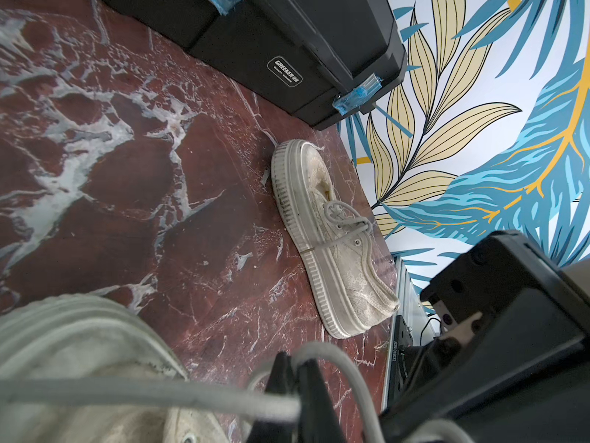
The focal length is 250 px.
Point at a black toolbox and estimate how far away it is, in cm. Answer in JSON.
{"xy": [300, 50], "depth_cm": 28.2}
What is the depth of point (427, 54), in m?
0.53
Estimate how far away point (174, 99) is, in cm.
23.1
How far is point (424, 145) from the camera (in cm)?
59.8
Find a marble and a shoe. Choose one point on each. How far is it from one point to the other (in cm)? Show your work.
Marble: at (106, 191), depth ~ 16.3 cm
Shoe: at (330, 233), depth ~ 29.7 cm
Difference in the image plane ~ 17.0 cm
Depth difference = 29.7 - 16.3 = 13.4 cm
Distance = sqrt(difference in the image plane**2 + depth difference**2) = sqrt(17.0**2 + 13.4**2) = 21.6 cm
